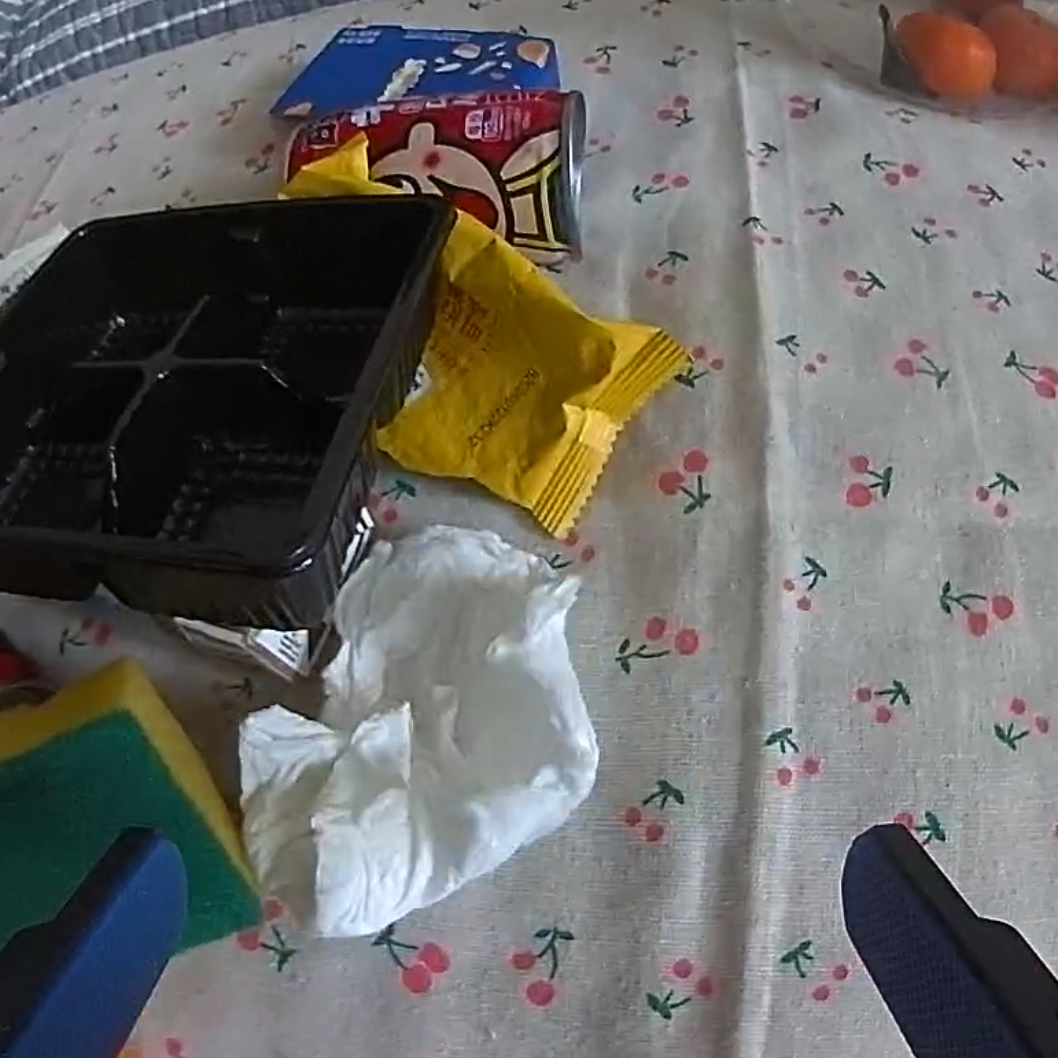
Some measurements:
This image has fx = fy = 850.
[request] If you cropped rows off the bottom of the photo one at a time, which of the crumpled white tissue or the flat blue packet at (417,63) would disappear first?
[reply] The crumpled white tissue.
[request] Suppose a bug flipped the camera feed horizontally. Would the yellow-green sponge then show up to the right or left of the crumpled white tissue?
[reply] Right.
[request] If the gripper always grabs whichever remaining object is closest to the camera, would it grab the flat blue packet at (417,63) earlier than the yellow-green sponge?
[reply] No.
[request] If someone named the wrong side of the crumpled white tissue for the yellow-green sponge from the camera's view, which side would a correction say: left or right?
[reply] Left.
